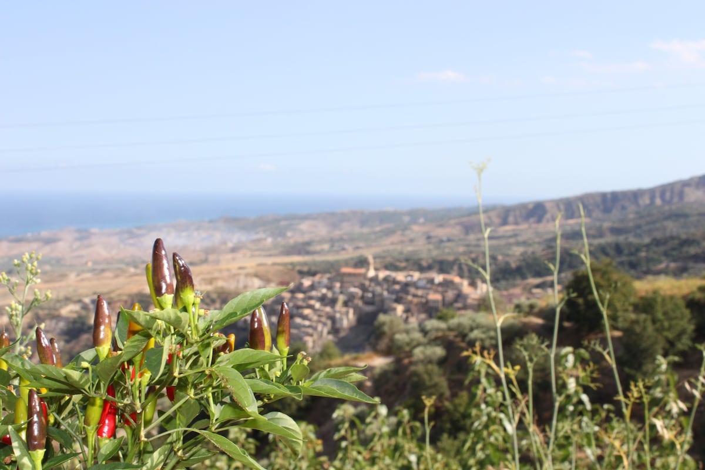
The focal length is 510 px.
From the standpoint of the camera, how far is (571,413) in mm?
3250

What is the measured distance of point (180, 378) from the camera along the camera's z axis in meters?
0.69

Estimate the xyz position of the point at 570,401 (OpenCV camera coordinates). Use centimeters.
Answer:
(125, 95, 293)

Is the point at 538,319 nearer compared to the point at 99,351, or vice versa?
the point at 99,351

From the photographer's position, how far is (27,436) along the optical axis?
0.60 m

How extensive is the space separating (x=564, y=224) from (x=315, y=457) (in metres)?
70.7

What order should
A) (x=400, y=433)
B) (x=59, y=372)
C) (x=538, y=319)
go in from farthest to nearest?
1. (x=538, y=319)
2. (x=400, y=433)
3. (x=59, y=372)

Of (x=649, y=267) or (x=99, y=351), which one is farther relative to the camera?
(x=649, y=267)

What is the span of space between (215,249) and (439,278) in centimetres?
4544

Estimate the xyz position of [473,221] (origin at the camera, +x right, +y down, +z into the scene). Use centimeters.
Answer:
(1874, -213, 7919)

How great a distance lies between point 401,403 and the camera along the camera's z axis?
44.6 ft

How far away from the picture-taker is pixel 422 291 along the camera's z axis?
108 ft

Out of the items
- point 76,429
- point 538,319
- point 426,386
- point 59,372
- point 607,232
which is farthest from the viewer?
point 607,232

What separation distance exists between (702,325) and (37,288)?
1351 cm

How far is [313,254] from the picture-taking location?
69250mm

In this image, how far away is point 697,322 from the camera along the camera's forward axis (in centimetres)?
1156

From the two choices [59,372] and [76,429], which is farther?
[76,429]

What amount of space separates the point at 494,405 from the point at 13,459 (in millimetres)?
3080

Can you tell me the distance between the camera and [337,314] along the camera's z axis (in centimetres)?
3083

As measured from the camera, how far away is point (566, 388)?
3064 millimetres

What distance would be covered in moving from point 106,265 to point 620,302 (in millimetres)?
62229

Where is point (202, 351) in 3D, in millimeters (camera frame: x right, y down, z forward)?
(-189, 146, 646)

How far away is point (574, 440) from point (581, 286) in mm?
11700
